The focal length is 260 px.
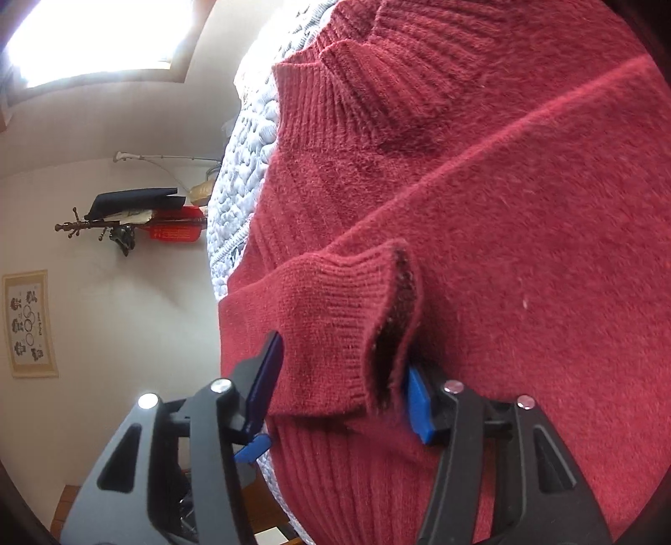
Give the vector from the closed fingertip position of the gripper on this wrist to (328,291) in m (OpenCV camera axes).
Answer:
(-0.006, -0.027, 0.011)

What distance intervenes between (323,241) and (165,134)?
234.7cm

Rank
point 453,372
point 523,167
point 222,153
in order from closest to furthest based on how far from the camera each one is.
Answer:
point 523,167
point 453,372
point 222,153

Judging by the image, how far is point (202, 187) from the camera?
2019 mm

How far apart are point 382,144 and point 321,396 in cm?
15.0

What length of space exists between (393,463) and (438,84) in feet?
0.686

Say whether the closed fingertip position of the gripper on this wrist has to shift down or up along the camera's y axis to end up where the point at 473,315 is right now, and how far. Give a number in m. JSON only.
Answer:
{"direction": "up", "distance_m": 0.021}

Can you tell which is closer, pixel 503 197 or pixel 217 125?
pixel 503 197

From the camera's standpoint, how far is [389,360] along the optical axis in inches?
4.23

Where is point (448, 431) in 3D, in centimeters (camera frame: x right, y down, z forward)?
(3.3, 4.7, 6.2)

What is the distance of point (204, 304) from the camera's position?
6.741 ft

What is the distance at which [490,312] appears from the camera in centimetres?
8.5

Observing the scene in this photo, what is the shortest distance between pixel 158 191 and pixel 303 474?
188.2cm

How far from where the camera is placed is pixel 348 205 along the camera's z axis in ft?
0.462

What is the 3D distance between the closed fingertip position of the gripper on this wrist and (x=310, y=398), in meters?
0.061

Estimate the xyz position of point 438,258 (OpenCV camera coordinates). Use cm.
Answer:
(4.1, -0.7, 9.8)

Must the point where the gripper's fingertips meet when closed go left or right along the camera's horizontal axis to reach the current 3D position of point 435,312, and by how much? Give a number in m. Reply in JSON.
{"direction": "right", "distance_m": 0.039}

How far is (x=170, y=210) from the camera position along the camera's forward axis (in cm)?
161.2

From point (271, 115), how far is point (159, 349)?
2244 millimetres

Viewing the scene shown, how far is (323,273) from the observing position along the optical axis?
0.465 ft

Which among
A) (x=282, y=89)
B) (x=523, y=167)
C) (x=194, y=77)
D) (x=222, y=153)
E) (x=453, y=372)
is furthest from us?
(x=222, y=153)

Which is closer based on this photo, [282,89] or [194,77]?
[282,89]

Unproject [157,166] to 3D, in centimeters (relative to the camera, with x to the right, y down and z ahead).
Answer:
(-162.5, -97.9, 175.8)

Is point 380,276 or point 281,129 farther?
point 281,129

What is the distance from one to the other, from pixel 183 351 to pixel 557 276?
2398 mm

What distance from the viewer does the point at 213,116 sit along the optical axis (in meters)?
1.649

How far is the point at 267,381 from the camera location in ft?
0.296
